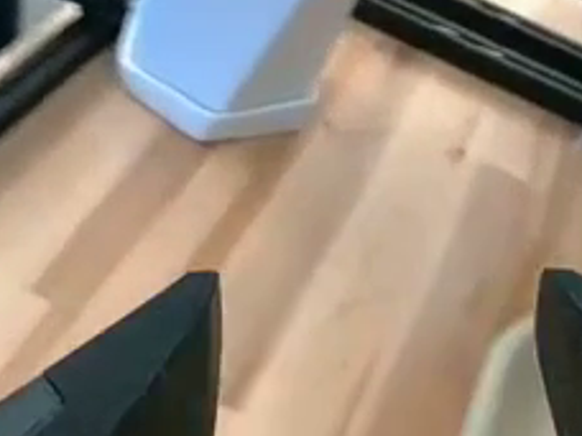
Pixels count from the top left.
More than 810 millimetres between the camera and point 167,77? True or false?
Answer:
False.
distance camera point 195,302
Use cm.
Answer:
~9.4 centimetres.
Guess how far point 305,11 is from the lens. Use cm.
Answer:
~42.1 centimetres.
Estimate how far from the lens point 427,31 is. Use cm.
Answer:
~60.3 centimetres.
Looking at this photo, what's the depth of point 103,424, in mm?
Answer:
~67 millimetres.
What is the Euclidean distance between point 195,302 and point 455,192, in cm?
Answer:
~43.6 centimetres.
